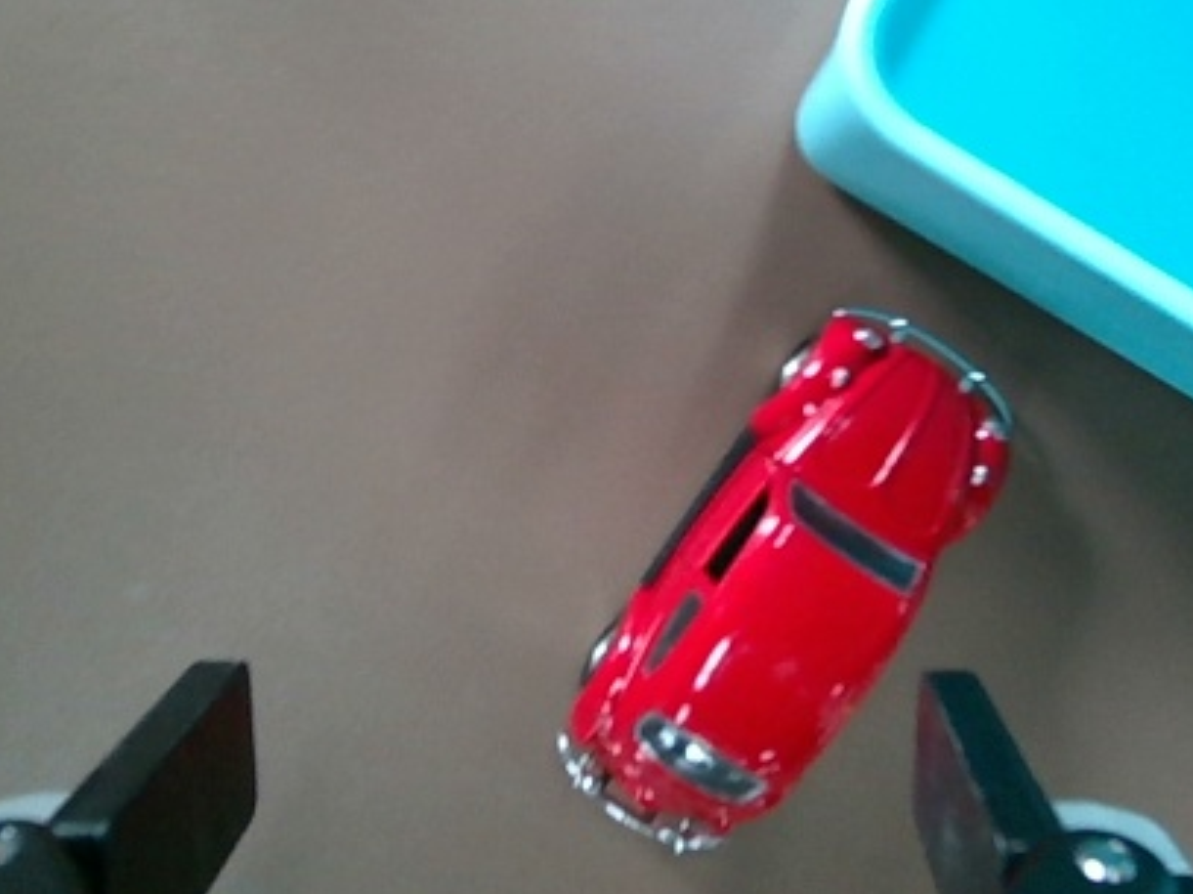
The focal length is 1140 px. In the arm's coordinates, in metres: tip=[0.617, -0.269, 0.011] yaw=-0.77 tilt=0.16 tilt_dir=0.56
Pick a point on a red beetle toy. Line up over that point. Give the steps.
Red beetle toy: pixel (769, 614)
Where the gripper would land: (595, 695)
Gap right in the image ≈ 0.023 m
Gap up in the image ≈ 0.017 m
Image right, in the arm's axes = (cos(yaw), sin(yaw)) = (cos(-0.77), sin(-0.77)) = (0.718, -0.696)
Image up, in the arm's axes = (-sin(yaw), cos(yaw)) = (0.696, 0.718)
Move = gap right × image right + gap up × image up = 0.023 × (0.718, -0.696) + 0.017 × (0.696, 0.718) = (0.028, -0.004) m
Target = tip + move = (0.617, -0.269) + (0.028, -0.004) = (0.645, -0.273) m
Distance to move = √(0.028² + (-0.004)²) = 0.028 m
Lined up to begin with (within 0.02 m)? 0.028 ≥ 0.02, so no
